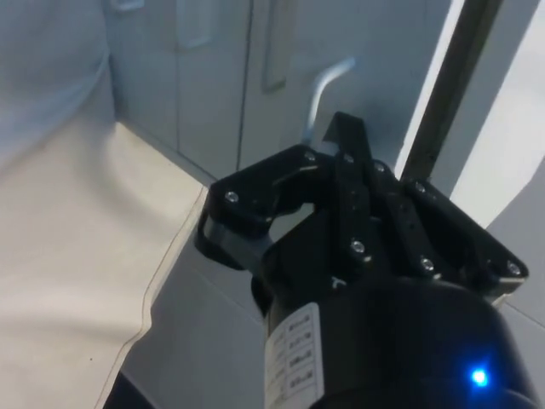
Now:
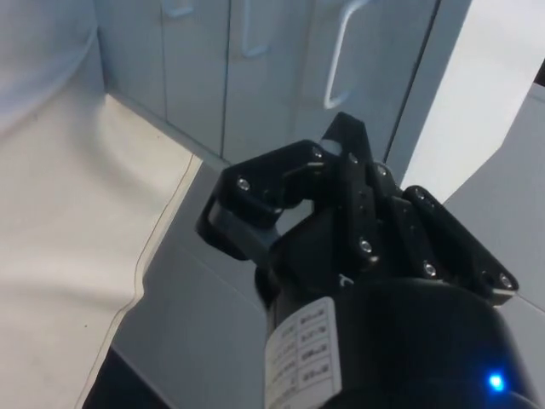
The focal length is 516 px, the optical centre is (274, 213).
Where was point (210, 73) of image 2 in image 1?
[226, 104]
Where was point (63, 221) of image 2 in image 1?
[69, 252]
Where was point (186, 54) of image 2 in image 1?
[201, 84]
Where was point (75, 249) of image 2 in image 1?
[81, 281]
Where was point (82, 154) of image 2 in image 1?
[90, 184]
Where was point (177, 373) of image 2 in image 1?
[184, 403]
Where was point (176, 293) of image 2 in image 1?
[184, 319]
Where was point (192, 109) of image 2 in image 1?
[206, 140]
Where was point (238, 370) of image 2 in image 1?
[246, 401]
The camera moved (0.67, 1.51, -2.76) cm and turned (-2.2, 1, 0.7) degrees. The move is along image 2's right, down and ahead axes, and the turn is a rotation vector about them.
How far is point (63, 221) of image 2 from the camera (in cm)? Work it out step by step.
Match in image 1: (69, 252)
Lens distortion: small
Without the rotation = (69, 252) rotated by (2.2, -1, -0.7) degrees = (59, 235)
Shift in y = 235 - 221 = 14 px
Pixels from centre = 235 - 213 = 22 px
Depth = (focal length * move down - pixels from centre * move ahead) / shift = (516 * 1.51 - 22 * (-2.76)) / 14 = (779.16 - (-60.72)) / 14 = 839.88 / 14 = 60.0 cm
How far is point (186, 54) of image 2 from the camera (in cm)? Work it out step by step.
Match in image 1: (201, 84)
Lens distortion: small
Without the rotation = (201, 84) rotated by (2.2, -1, -0.7) degrees = (189, 63)
Shift in y = 63 - 54 = 9 px, too small to triangulate
Depth ≈ 43.2 cm
